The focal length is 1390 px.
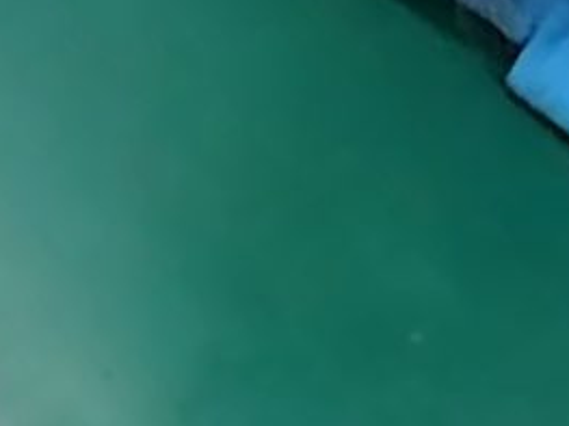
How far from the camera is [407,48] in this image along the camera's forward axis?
303 millimetres

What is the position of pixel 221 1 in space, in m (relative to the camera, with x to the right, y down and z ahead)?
(-0.014, -0.046, 0.305)

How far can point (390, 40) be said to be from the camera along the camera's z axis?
304 millimetres

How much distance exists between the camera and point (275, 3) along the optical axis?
304 mm

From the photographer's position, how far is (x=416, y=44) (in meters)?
0.303

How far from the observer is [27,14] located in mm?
303

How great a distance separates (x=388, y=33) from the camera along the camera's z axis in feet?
0.996

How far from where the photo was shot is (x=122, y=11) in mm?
305

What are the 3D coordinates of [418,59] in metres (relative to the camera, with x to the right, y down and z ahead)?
(0.028, -0.033, 0.303)

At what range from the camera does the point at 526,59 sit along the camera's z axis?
0.856 feet

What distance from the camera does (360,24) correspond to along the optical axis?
0.998ft
